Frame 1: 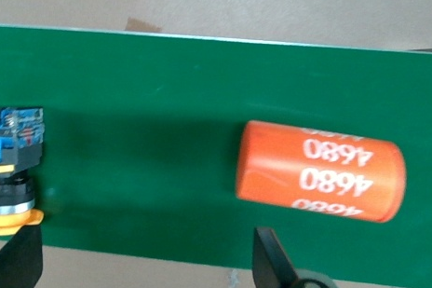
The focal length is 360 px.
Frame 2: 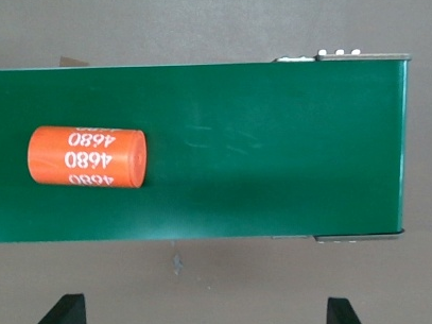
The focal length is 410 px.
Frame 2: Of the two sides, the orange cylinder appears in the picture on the left.
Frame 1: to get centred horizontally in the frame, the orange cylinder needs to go left.
